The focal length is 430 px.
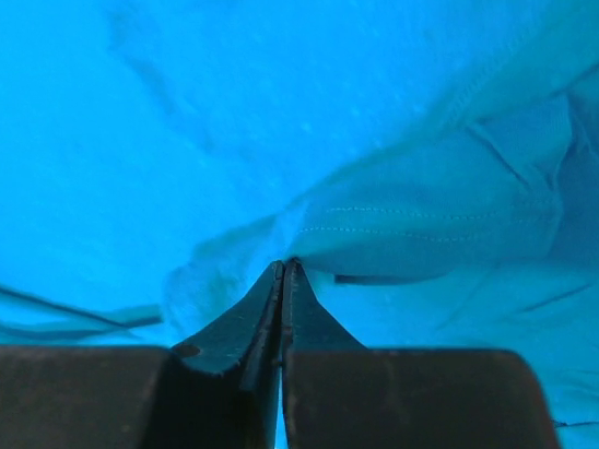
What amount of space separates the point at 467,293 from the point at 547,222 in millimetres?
39

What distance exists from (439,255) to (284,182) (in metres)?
0.068

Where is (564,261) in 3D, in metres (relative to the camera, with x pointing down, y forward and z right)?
(0.013, 0.147, 0.092)

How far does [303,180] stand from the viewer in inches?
6.92

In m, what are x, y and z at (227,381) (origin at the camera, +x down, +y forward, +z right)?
(0.016, 0.043, -0.007)

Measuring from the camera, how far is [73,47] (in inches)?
7.62

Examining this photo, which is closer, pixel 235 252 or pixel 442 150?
pixel 442 150

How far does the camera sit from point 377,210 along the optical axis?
0.165 m

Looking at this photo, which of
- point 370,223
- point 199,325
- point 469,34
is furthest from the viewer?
point 199,325

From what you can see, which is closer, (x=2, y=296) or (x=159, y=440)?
(x=159, y=440)

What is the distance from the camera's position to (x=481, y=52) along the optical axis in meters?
0.135

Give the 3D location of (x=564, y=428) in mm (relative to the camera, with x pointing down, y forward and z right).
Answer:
(81, 169, 105)

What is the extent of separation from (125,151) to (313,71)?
0.102 m

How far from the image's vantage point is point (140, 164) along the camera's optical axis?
0.670ft

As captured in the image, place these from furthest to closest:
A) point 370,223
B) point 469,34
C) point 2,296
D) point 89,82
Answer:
point 2,296, point 89,82, point 370,223, point 469,34

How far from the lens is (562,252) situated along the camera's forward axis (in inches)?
5.76

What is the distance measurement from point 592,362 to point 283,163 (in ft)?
0.455

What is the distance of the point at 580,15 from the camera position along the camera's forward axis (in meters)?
0.120

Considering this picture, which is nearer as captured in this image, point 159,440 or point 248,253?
point 159,440

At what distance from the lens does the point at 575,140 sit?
5.27 inches

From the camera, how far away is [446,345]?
0.581 ft

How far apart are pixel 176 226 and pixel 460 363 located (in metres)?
0.191
